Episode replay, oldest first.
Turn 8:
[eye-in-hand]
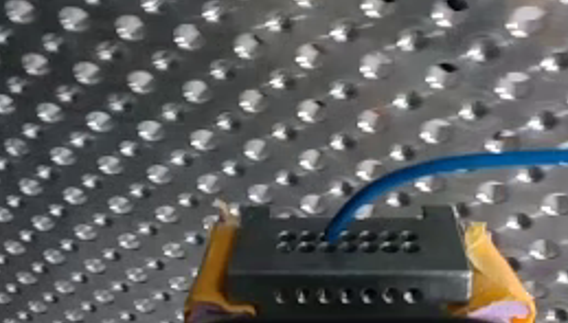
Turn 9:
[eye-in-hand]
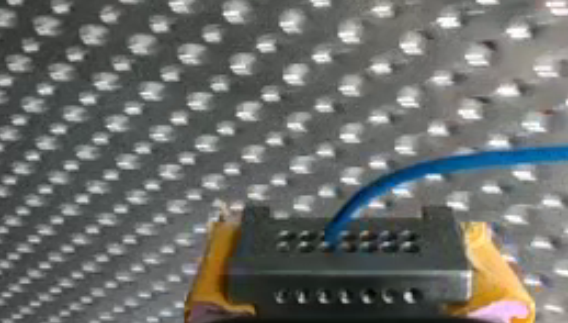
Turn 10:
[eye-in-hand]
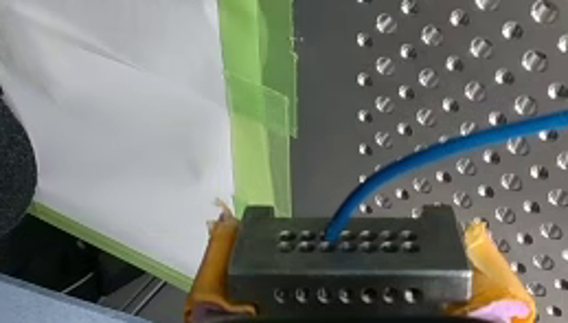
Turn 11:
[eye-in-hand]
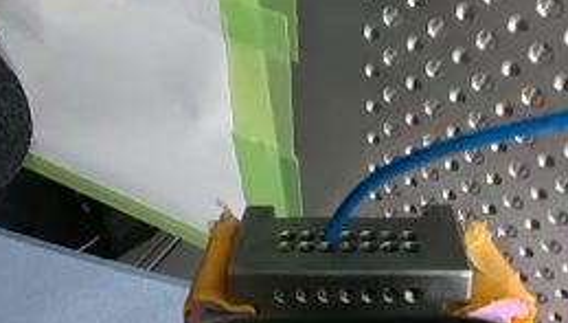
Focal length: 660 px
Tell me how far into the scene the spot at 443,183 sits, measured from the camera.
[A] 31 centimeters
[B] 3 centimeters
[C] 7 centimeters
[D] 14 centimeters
[A]
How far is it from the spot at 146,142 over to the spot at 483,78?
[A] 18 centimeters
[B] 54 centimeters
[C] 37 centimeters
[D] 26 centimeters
[D]
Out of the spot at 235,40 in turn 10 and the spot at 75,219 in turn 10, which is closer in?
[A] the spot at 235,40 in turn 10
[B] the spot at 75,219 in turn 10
[A]
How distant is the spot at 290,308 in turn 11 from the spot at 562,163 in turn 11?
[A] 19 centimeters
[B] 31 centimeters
[A]
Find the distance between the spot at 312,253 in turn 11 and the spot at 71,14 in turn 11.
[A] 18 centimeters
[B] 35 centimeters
[B]
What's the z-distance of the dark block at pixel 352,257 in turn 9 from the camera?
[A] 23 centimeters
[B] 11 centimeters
[B]
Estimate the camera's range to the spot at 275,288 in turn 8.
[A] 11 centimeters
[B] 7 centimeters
[A]
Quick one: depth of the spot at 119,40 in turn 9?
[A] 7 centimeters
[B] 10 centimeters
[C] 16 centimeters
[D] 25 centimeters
[D]
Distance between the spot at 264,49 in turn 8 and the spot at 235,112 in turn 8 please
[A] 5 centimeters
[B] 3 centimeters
[B]
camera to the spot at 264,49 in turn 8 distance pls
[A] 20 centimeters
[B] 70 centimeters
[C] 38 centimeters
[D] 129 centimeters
[A]
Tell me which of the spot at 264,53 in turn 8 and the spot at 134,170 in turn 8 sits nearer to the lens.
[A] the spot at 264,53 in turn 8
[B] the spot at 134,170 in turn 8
[A]
